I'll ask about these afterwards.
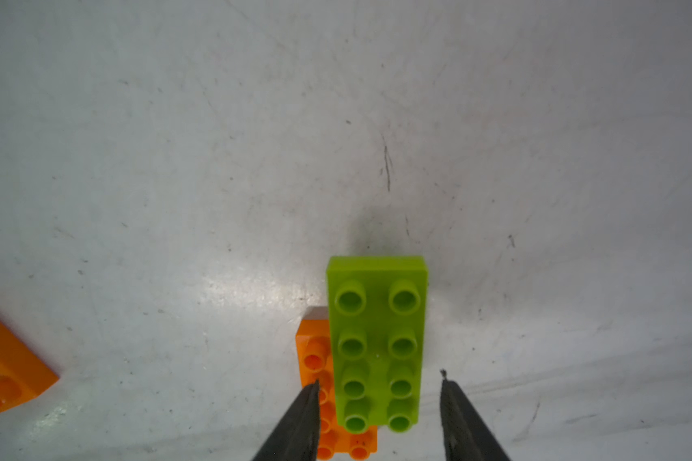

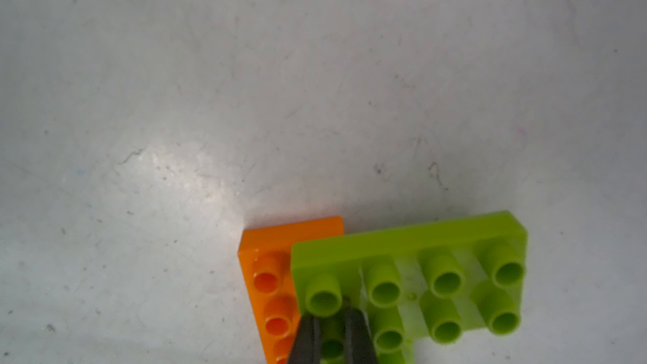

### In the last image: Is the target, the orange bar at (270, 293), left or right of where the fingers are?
left

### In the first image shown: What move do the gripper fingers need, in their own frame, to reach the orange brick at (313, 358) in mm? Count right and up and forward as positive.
-27, +4, +13

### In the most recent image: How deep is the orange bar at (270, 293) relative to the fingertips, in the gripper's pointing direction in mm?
6

